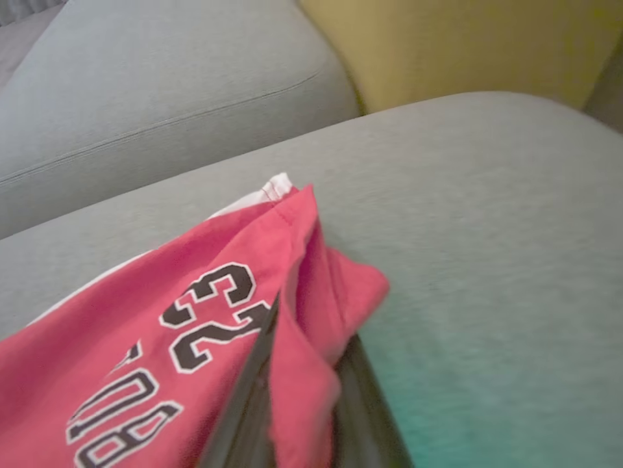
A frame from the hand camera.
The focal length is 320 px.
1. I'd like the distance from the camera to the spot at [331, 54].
43.9 centimeters
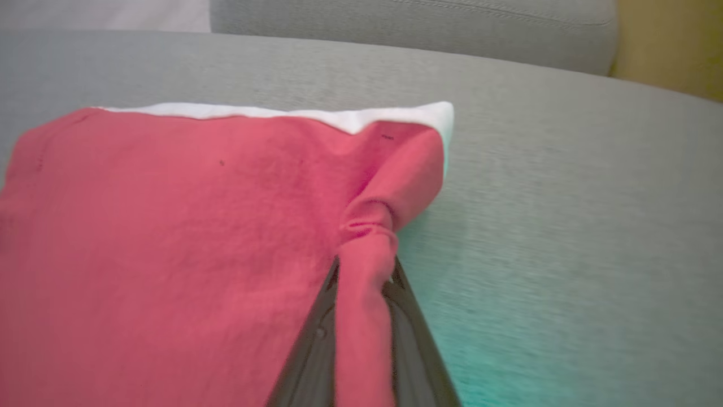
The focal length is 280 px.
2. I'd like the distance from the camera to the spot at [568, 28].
31.3 centimeters
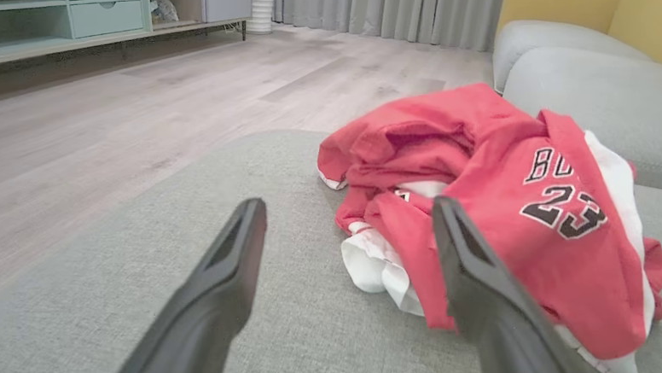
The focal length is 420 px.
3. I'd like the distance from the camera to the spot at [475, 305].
7.9 centimeters
